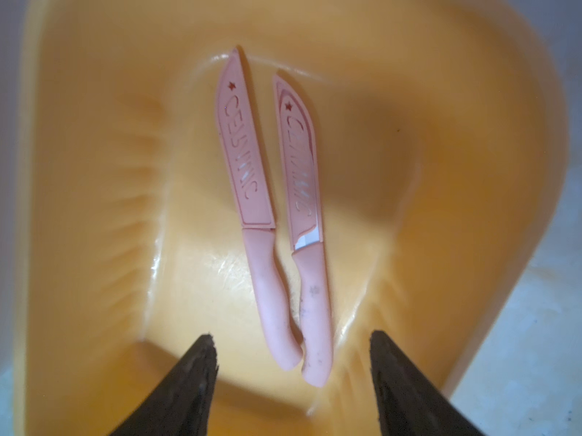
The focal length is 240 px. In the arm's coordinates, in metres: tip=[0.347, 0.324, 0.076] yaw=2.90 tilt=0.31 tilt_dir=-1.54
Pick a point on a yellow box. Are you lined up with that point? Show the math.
Yellow box: pixel (88, 189)
Spot straight below the gripper: (297, 284)
Gap right in the image ~ -0.097 m
Gap up in the image ~ 0.058 m
Image right, in the arm's axes = (cos(yaw), sin(yaw)) = (cos(2.90), sin(2.90)) = (-0.971, 0.239)
Image up, in the arm's axes = (-sin(yaw), cos(yaw)) = (-0.239, -0.971)
Move = gap right * image right + gap up * image up = -0.097 * (-0.971, 0.239) + 0.058 * (-0.239, -0.971) = (0.080, -0.080) m
Target = tip + move = (0.347, 0.324) + (0.080, -0.080) = (0.427, 0.244) m
Length of the move = sqrt(0.080**2 + (-0.080)**2) = 0.113 m
Lined up (within 0.02 m)? 0.113 >= 0.02, so no
